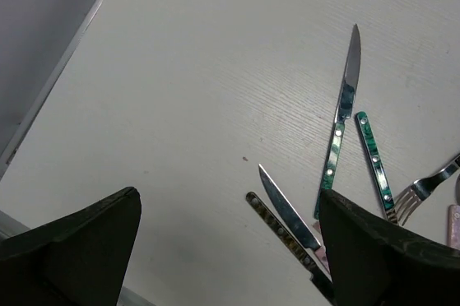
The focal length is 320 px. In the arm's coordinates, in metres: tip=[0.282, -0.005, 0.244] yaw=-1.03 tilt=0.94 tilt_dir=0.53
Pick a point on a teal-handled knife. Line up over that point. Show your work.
Teal-handled knife: pixel (350, 76)
Where the gripper would land: (235, 184)
Gap right in the picture ≈ 0.136 m
Gap up in the picture ≈ 0.128 m
Picture right, in the arm's axes = (cos(yaw), sin(yaw)) = (cos(-1.03), sin(-1.03)) = (0.515, -0.857)
Picture up, in the arm's axes = (-sin(yaw), cos(yaw)) = (0.857, 0.515)
Move = gap right × picture right + gap up × picture up = 0.136 × (0.515, -0.857) + 0.128 × (0.857, 0.515) = (0.180, -0.051) m
New position = tip + move = (0.282, -0.005) + (0.180, -0.051) = (0.462, -0.056) m
Length of the move = √(0.180² + (-0.051)²) = 0.187 m
Lined up before the move (within 0.02 m)? 0.187 ≥ 0.02, so no
